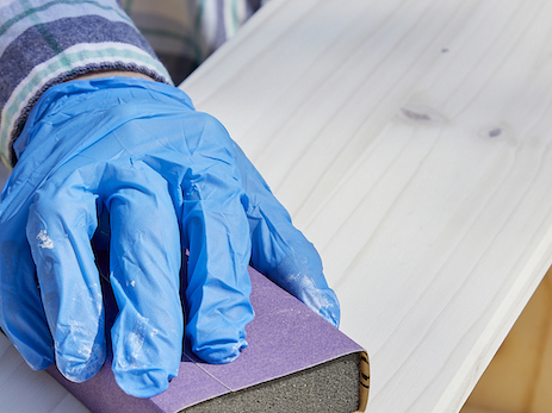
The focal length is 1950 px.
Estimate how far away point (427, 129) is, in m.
0.811
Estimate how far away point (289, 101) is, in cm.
82.3
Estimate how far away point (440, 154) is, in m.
0.795
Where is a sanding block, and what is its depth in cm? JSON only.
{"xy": [234, 392], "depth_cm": 63.3}
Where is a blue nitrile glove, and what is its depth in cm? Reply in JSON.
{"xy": [147, 243], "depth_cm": 65.6}
